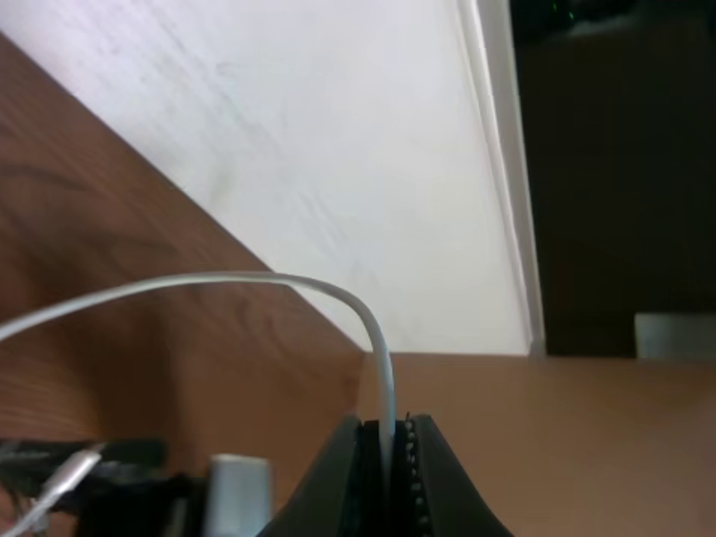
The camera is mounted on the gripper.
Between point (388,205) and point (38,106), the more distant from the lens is point (388,205).
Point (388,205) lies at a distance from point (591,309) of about 48 centimetres.
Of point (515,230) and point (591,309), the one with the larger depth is point (591,309).
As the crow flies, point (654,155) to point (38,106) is 61 centimetres.
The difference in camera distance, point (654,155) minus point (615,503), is -26 centimetres.
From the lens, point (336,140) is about 45 centimetres away.
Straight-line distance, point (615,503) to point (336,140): 75 centimetres.
